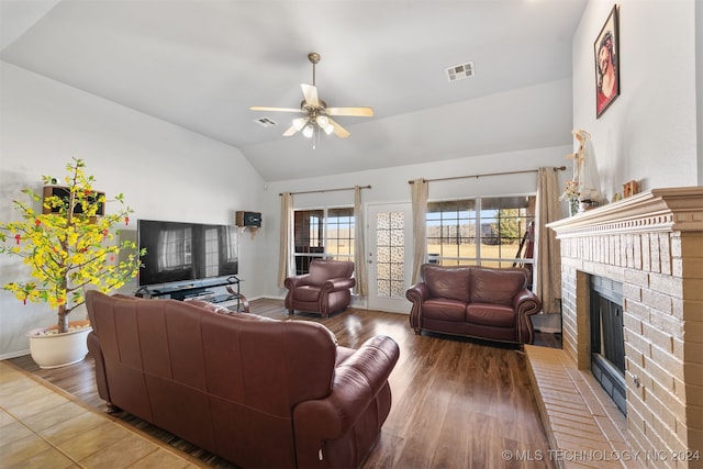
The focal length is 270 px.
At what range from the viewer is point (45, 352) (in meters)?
2.78

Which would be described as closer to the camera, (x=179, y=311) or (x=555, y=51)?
(x=179, y=311)

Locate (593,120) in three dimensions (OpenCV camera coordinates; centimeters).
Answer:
(210, -99, 238)

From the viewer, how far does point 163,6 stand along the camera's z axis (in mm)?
2363

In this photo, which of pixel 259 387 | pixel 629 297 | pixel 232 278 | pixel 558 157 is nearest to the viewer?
pixel 259 387

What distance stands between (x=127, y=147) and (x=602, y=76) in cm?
566

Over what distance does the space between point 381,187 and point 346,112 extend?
249 centimetres

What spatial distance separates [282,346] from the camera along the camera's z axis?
4.11ft

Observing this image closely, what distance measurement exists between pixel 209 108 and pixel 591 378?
17.9 feet

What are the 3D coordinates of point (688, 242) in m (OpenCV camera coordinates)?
(1.40, 0.03, 1.14)

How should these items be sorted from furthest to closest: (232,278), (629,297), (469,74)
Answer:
(232,278) → (469,74) → (629,297)

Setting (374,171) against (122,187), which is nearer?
(122,187)

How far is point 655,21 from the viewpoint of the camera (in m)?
1.47

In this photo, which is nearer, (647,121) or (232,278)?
(647,121)

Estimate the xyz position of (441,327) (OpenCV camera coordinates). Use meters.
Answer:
(1.21, 1.26, 3.70)

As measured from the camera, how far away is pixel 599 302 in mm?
2309

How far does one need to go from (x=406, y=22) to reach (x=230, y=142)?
4.21 m

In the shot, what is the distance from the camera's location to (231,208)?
18.8 feet

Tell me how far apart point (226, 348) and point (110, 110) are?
4460mm

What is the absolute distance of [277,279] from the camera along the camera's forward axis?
6.29 metres

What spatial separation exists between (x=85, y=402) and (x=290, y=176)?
482 cm

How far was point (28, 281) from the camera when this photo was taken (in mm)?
3217

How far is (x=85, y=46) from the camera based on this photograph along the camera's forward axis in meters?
2.87
